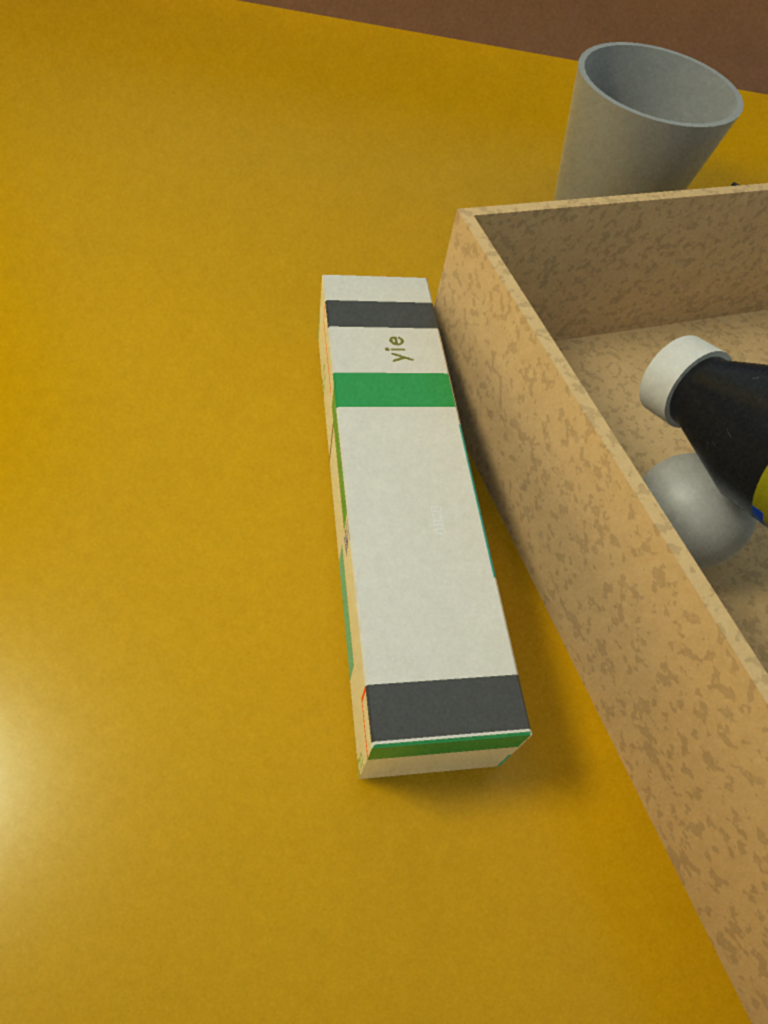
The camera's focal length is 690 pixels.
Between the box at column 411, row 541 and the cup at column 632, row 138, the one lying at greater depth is the cup.
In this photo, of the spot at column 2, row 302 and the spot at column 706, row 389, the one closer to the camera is the spot at column 706, row 389.
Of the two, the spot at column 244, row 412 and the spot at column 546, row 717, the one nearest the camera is the spot at column 546, row 717.
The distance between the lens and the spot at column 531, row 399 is 235 mm.
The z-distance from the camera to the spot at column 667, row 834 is 210 mm.
